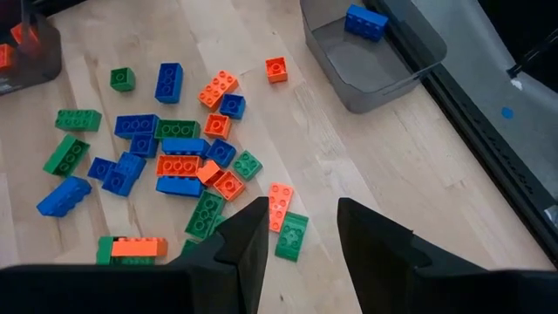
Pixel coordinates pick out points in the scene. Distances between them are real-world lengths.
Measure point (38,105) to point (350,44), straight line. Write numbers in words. Five hundred sixty millimetres.
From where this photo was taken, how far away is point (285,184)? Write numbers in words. Four hundred nineteen millimetres.
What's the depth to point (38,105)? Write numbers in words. Five hundred millimetres.
